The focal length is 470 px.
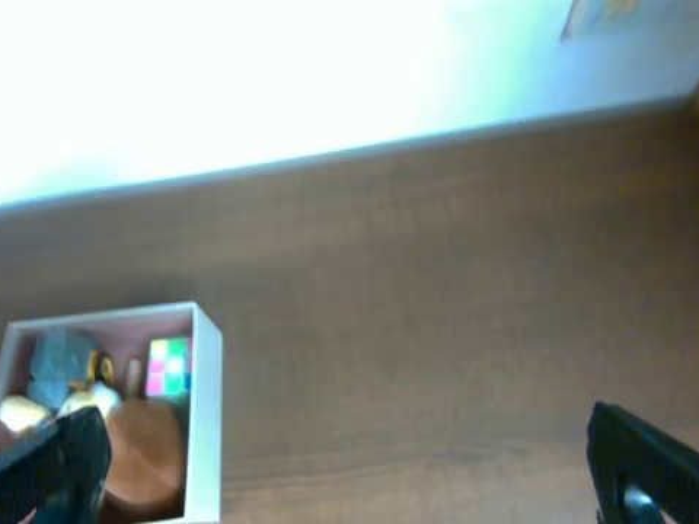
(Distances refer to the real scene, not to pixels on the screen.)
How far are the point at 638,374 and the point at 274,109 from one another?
1.657 feet

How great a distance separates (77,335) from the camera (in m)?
0.487

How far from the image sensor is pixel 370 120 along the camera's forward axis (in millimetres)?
617

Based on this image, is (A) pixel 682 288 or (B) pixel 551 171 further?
(B) pixel 551 171

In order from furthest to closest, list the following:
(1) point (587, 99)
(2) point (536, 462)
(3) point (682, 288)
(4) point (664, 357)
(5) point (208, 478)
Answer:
(1) point (587, 99) > (3) point (682, 288) > (4) point (664, 357) > (2) point (536, 462) > (5) point (208, 478)

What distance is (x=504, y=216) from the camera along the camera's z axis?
24.30 inches

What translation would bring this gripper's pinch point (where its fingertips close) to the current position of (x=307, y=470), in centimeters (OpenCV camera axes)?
(-3.9, 17.4, 37.6)

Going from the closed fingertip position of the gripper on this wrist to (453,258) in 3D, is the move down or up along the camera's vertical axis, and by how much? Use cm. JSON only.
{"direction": "up", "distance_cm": 3.9}

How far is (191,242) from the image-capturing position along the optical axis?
24.60 inches

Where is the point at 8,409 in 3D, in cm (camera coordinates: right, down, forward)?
(-32.3, 14.0, 43.3)

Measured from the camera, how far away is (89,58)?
0.481 metres

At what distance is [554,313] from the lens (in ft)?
1.782

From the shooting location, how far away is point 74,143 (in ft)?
1.863

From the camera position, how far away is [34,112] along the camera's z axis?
522 mm

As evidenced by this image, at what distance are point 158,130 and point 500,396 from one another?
502mm

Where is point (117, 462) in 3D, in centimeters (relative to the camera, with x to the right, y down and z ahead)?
(-19.8, 17.1, 39.5)

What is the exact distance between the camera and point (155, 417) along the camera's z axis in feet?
1.426

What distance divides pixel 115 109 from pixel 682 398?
0.689 metres

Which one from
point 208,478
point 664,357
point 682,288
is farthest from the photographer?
point 682,288

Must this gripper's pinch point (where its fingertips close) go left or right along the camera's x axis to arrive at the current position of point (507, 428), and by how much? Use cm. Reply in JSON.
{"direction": "right", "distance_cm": 16.2}

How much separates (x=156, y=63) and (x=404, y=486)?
1.661 ft

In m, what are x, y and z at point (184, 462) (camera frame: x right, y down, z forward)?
(-0.154, 0.186, 0.433)

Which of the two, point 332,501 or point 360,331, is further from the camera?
point 360,331

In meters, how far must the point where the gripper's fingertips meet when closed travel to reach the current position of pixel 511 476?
0.433

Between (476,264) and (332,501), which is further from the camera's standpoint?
(476,264)

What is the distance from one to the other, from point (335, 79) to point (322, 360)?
32.6 centimetres

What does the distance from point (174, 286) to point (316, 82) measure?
0.306m
